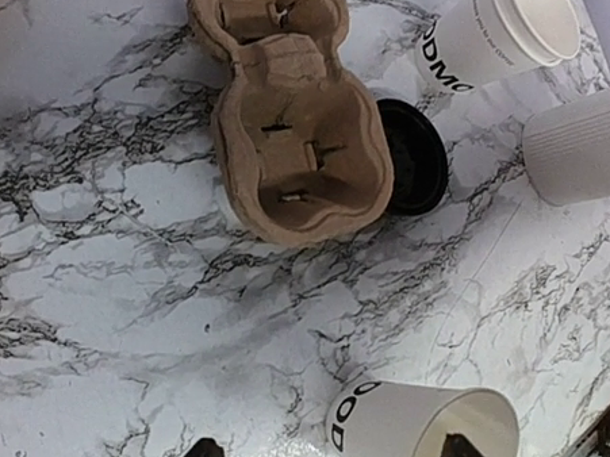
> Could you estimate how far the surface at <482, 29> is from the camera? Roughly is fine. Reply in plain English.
The camera depth at the surface at <482, 29> is 293 millimeters.
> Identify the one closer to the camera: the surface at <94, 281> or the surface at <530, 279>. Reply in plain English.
Between the surface at <94, 281> and the surface at <530, 279>, the lens is nearest to the surface at <94, 281>.
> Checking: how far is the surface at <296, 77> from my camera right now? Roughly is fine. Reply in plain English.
The camera sees the surface at <296, 77> at a depth of 257 millimeters.
